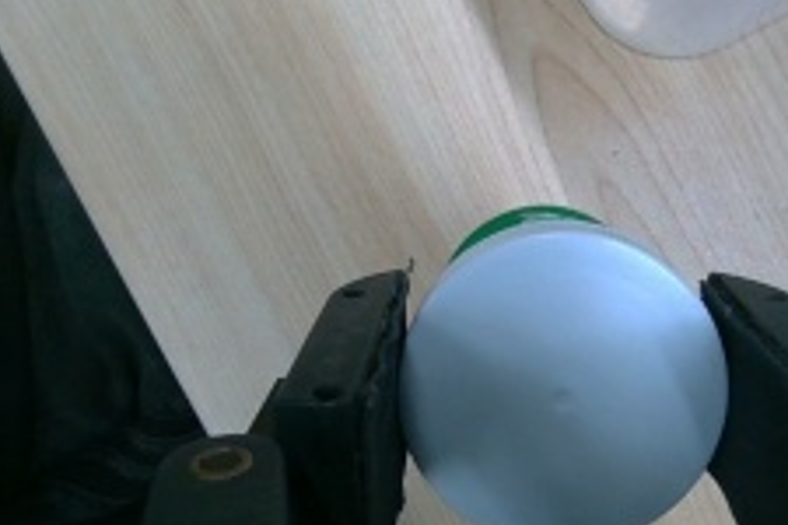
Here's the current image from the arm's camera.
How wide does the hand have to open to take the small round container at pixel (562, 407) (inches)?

My estimate is 1.5 in.

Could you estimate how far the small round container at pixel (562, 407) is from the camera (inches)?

Depth: 3.3 in.

